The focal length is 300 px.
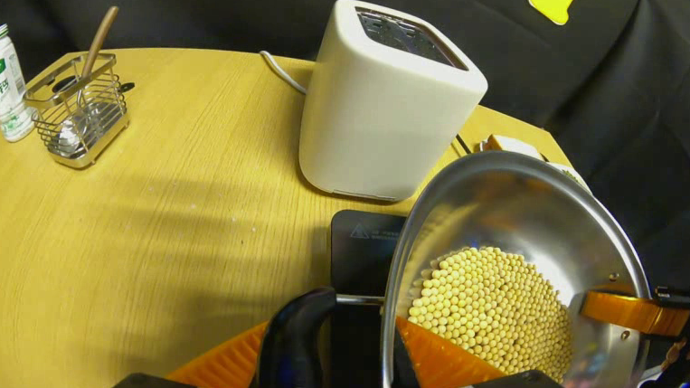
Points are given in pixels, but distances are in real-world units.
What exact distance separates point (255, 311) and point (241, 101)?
29.8 cm

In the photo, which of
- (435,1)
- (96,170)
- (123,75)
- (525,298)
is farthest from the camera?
(435,1)

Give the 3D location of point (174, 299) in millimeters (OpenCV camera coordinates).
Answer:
(-131, 93, 184)

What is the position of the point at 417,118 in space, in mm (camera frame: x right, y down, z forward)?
(53, -62, 204)

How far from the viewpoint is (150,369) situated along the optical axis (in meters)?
0.138

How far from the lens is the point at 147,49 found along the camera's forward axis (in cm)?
40.2

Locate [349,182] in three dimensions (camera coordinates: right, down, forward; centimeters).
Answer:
(0.4, -1.2, 26.9)

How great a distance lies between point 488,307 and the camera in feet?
0.596

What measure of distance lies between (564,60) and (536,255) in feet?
2.497

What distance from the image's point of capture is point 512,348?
0.161 metres

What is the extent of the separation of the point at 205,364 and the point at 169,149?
0.270 m

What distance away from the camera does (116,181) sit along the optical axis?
0.754ft

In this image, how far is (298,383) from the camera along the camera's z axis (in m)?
0.082

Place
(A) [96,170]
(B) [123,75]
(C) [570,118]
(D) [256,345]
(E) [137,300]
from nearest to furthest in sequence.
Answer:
(D) [256,345] → (E) [137,300] → (A) [96,170] → (B) [123,75] → (C) [570,118]

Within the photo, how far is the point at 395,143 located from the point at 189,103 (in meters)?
0.280

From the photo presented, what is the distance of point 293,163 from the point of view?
313 millimetres

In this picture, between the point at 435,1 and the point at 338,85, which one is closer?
the point at 338,85

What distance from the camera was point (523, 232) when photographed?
22.5 centimetres

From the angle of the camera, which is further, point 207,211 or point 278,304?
point 207,211

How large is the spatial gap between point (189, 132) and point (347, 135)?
19.9 centimetres

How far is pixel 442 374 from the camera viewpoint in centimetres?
8.2

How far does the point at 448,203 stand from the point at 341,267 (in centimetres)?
8.4
